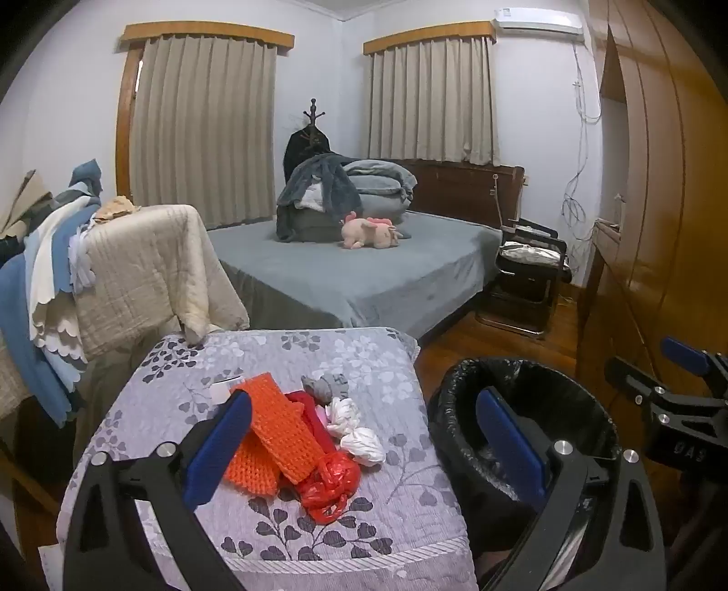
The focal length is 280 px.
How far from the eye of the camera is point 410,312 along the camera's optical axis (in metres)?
1.131

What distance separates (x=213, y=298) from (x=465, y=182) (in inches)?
93.15

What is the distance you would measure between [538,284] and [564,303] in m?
0.404

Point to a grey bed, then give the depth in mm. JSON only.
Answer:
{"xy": [364, 268], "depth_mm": 1100}

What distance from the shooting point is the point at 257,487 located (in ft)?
0.831

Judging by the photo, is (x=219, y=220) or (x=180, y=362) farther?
(x=219, y=220)

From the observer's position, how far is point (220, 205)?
2258mm

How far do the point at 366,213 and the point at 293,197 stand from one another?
42.8 centimetres

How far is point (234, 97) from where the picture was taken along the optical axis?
1855 mm

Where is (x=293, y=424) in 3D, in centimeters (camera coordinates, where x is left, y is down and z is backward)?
(8.4, 13.6, -30.5)

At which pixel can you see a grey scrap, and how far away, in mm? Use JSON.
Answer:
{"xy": [326, 387], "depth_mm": 400}

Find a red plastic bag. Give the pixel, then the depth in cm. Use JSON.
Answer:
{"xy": [330, 484], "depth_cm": 26.1}

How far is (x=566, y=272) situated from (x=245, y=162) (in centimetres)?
279.7

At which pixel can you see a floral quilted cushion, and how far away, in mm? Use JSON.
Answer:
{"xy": [273, 523], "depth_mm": 237}

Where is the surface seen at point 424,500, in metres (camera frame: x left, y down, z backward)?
(-0.072, 0.226, -0.269)

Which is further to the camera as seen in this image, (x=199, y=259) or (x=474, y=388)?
(x=199, y=259)

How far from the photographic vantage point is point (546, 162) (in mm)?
1754

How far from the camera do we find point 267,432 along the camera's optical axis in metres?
0.274

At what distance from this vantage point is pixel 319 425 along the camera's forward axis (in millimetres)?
340

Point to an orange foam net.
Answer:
(278, 437)

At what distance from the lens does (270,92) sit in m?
2.090

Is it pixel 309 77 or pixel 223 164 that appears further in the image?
pixel 309 77
